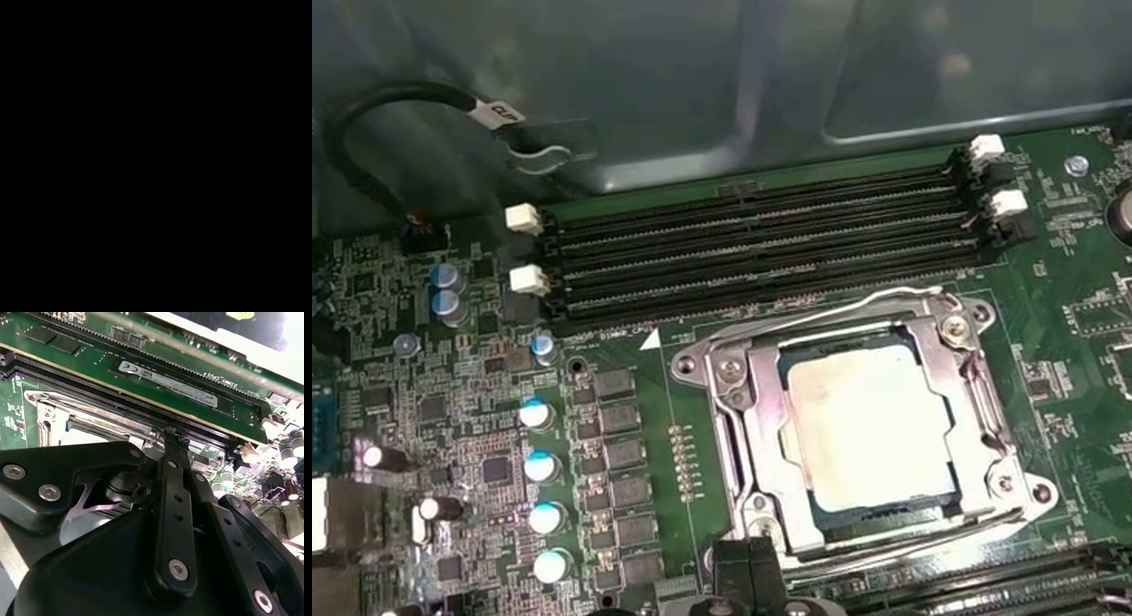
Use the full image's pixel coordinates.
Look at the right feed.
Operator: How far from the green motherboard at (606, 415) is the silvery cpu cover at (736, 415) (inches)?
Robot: 1.4 in
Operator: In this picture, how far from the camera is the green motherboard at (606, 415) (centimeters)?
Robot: 17.1 cm
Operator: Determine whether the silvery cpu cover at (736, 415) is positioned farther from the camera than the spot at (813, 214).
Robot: no
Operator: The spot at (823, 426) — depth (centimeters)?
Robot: 17.2 cm
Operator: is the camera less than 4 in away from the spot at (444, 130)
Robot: no
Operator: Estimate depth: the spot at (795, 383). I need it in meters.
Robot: 0.176 m
